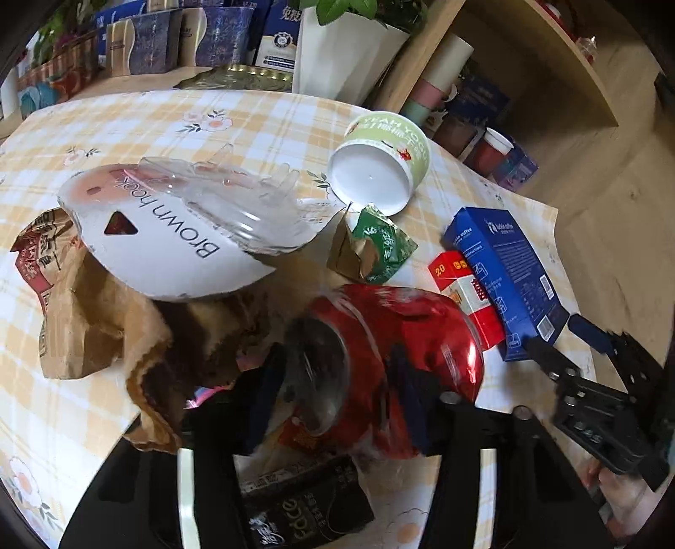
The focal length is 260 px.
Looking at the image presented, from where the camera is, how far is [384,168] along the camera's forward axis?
0.591 ft

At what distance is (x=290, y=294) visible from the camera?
161mm

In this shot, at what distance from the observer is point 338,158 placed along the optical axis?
192 mm

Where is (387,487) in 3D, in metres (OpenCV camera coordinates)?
(0.031, 0.124, 0.117)

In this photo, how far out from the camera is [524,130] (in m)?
0.477

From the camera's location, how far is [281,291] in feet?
0.526

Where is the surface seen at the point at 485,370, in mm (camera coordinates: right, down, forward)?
(129, 77, 186)

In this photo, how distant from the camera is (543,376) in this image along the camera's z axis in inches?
8.33

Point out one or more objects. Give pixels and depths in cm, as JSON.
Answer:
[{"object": "worktop", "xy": [253, 118], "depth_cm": 25.5}, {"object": "crushed red can", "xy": [392, 346], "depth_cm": 10.3}]

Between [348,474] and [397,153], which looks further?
[397,153]

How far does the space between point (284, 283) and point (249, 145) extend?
16.0 cm

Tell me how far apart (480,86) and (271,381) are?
2.469 ft

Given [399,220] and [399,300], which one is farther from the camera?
[399,220]

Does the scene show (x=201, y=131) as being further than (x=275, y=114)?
No

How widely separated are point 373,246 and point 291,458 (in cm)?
13.6

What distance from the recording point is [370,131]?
0.571 feet

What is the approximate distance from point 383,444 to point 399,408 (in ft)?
0.069

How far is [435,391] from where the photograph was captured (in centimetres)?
8.0
